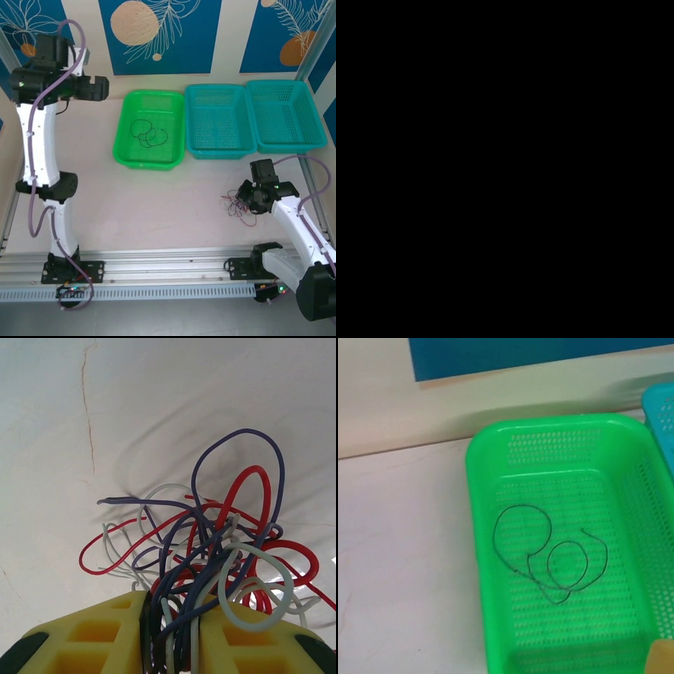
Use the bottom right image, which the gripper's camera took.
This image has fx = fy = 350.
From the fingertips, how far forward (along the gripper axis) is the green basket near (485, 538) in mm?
302

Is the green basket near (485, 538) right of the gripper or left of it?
right

